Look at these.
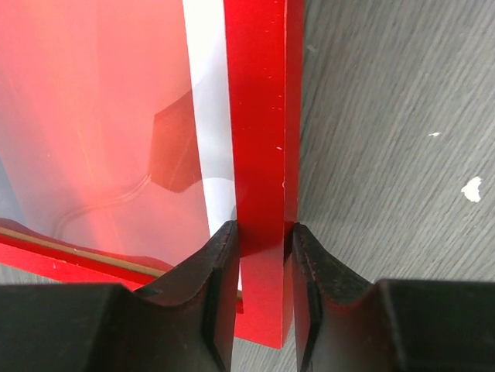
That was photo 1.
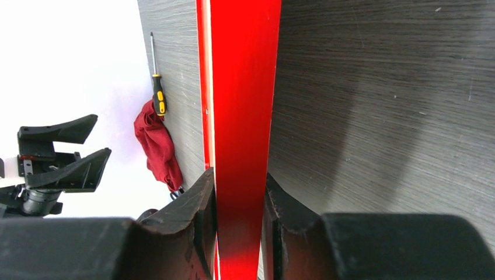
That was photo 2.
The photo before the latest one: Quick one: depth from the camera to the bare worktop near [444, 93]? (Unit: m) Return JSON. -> {"estimate_m": 0.111}
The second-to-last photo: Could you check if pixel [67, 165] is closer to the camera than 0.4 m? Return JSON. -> {"estimate": true}
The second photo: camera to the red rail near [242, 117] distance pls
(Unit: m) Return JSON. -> {"estimate_m": 0.089}
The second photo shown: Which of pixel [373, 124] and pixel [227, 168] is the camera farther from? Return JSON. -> {"estimate": "pixel [373, 124]"}
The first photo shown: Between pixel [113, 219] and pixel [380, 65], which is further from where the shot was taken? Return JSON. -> {"estimate": "pixel [113, 219]"}
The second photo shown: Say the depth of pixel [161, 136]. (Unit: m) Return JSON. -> {"estimate_m": 0.695}
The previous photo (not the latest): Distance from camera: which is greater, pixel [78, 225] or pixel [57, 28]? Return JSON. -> {"estimate": "pixel [78, 225]"}
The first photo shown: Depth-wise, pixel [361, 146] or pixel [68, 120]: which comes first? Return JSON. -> {"estimate": "pixel [361, 146]"}
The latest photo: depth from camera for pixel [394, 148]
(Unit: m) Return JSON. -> {"estimate_m": 0.195}
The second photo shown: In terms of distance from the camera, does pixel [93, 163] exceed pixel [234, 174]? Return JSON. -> {"estimate": true}
